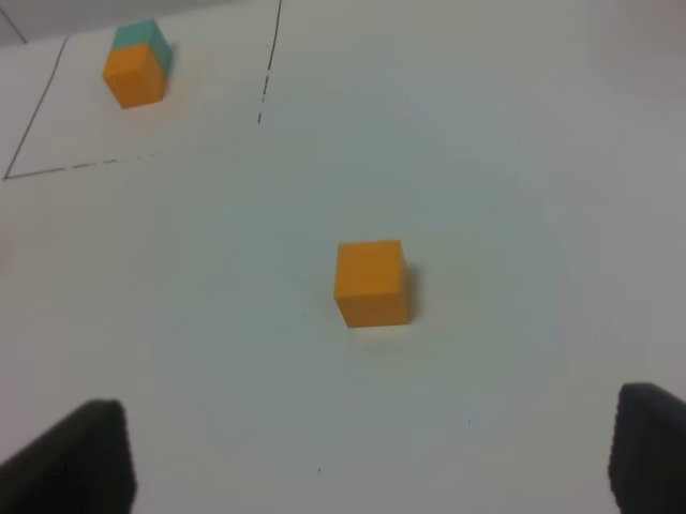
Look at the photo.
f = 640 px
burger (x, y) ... Not in view
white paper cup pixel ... Not found
orange cube (x, y) ... 372,282
